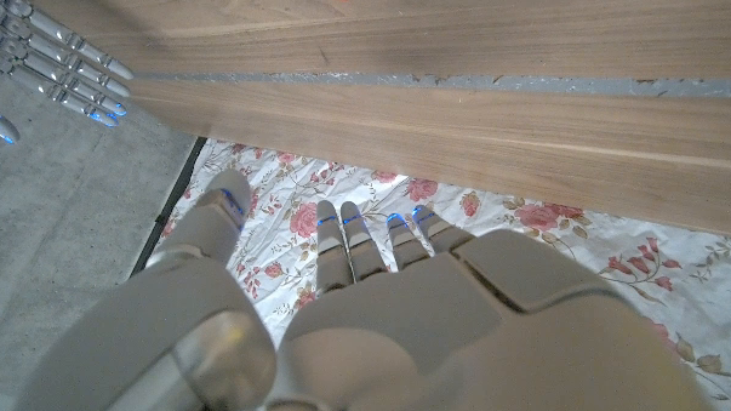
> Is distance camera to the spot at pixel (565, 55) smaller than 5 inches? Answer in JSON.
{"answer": false}
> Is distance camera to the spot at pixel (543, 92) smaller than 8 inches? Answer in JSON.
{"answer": false}
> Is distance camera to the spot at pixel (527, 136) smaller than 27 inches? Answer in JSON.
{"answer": true}
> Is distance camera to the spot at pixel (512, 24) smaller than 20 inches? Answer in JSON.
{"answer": true}
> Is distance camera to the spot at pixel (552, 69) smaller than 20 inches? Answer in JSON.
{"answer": true}
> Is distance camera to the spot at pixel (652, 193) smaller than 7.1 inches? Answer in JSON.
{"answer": false}
